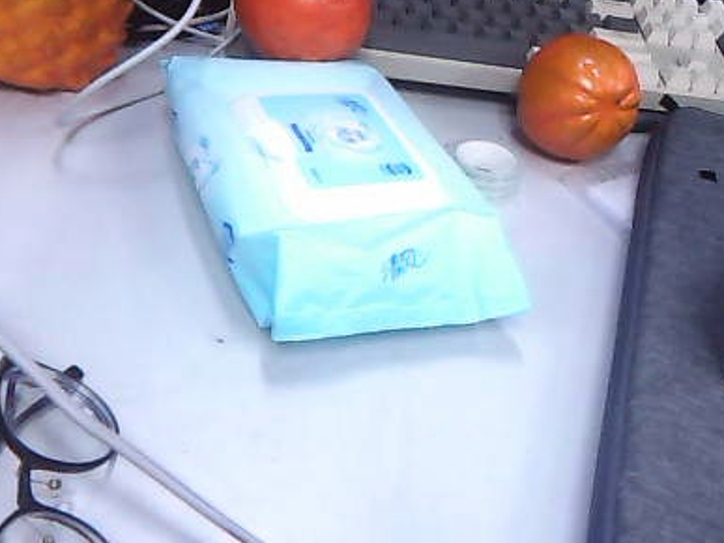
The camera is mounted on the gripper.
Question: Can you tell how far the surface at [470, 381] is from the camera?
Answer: Maybe 365 millimeters.

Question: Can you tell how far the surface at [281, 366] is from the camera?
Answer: Maybe 361 millimeters.

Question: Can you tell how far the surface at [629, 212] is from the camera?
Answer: Maybe 488 millimeters.

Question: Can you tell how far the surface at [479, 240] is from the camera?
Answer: Maybe 380 millimeters.

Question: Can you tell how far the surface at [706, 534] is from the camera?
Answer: Maybe 291 millimeters.

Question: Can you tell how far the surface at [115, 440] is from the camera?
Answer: Maybe 308 millimeters.

